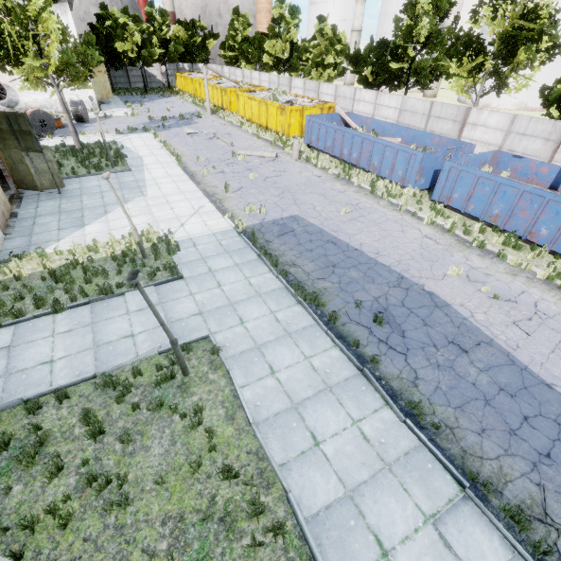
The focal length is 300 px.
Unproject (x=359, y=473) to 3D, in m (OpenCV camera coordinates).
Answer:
(1.57, 3.83, 5.98)

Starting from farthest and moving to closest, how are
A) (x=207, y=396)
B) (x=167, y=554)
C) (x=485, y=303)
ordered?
(x=485, y=303), (x=207, y=396), (x=167, y=554)

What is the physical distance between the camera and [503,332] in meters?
9.20

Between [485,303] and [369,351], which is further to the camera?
[485,303]

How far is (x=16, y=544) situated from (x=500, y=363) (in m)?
11.1

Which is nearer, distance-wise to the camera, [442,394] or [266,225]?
[442,394]

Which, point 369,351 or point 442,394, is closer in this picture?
point 442,394

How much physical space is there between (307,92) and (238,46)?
71.3 feet

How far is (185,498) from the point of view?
554cm

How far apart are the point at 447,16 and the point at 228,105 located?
2289 centimetres

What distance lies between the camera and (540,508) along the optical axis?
5.64 m

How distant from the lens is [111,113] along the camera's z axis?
35.0 metres

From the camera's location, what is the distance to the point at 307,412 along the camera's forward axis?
695cm

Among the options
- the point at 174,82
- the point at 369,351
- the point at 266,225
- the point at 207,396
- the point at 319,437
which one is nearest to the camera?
the point at 319,437

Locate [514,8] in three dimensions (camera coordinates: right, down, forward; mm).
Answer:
(14892, -17365, 19783)

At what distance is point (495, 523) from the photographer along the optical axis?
5.32m

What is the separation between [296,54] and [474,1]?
76.8m

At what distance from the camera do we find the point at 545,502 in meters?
5.66

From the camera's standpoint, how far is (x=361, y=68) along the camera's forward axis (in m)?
33.3

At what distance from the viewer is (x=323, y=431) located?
6.62 metres

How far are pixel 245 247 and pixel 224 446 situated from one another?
796 cm

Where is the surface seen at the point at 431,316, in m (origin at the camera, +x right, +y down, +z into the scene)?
(4.78, 1.14, 9.65)

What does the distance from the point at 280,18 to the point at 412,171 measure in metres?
34.0
